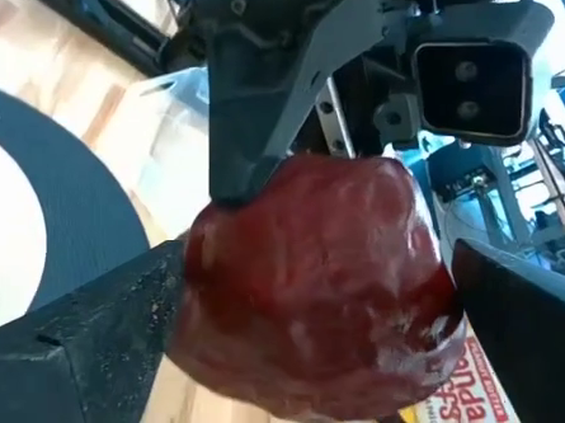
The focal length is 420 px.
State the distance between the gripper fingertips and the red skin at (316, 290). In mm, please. 20
